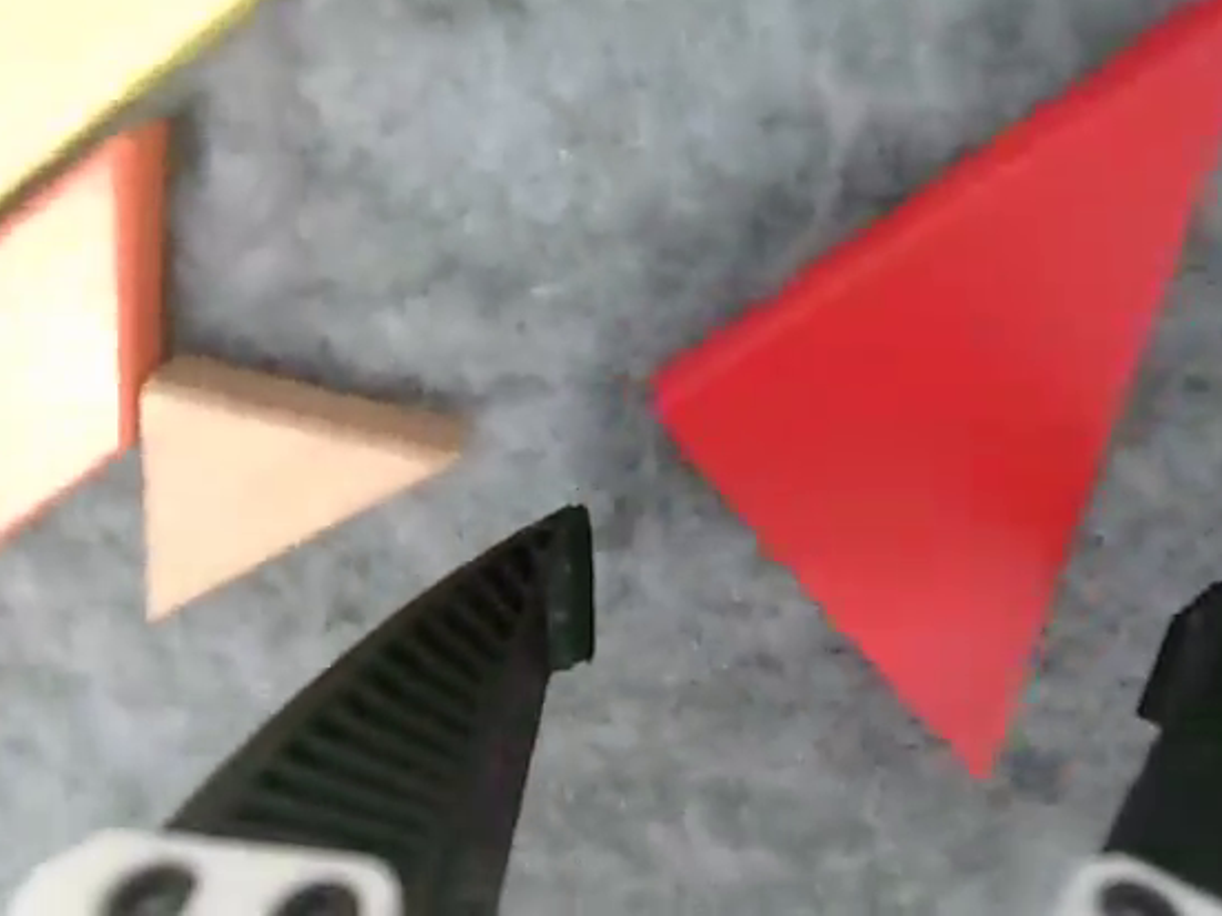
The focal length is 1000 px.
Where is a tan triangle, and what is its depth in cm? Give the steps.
Position in the image: (251, 473)
Endpoints: (227, 364), (315, 535)
Apparent size = sqrt((315 - 227)^2 + (535 - 364)^2) = 192 px
True size ≈ 2.1 cm
Depth = focal length * true size / apparent size = 1000 * 2.1 / 192 = 10.9 cm
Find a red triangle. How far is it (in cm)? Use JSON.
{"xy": [961, 406], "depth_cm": 10.2}
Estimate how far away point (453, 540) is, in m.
0.122
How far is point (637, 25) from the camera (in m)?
0.097
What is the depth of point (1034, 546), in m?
0.109
